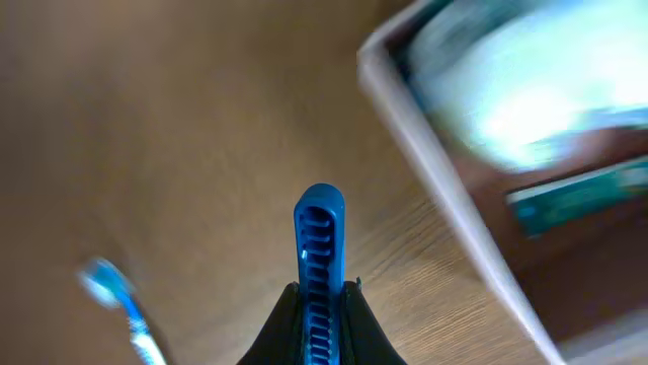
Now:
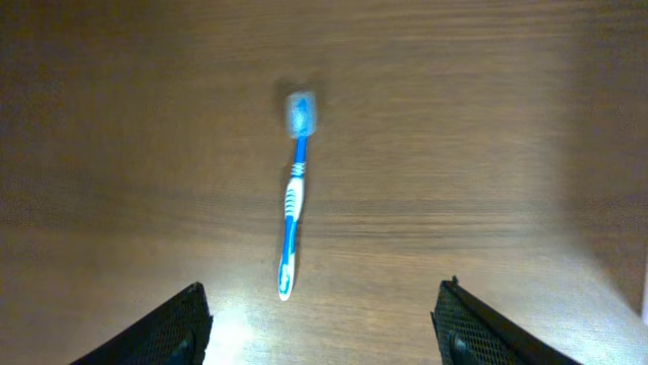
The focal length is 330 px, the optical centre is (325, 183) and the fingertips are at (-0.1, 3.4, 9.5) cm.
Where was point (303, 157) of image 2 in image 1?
[138, 315]
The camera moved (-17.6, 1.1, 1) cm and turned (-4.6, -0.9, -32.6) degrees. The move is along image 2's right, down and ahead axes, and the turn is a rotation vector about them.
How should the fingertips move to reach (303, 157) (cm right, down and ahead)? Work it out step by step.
Same point in image 1: (138, 315)
Lens distortion: small
Without the rotation = (138, 315) rotated by (4.6, 0.9, 32.6) degrees = (114, 170)
Shift in x = 114 - 303 = -189 px
Pixels from centre = 114 - 325 = -211 px
Depth = (focal length * move right - pixels from centre * move ahead) / shift = (330 * (-17.6) - (-211) * 1) / (-189) = (-5808 - (-211)) / (-189) = -5597 / (-189) = 29.6 cm
Right of the camera = (x - centre x) * depth / focal length = (303 - 325) * 29.6 / 330 = -2.0 cm
Down from the camera = (y - centre y) * depth / focal length = (157 - 183) * 29.6 / 330 = -2.3 cm
Offset = (right, down, depth) - fingertips = (-2.0, -2.3, 29.6) - (-0.1, 3.4, 9.5) = (-1.9, -5.7, 20.1) cm
Between the fingers? no
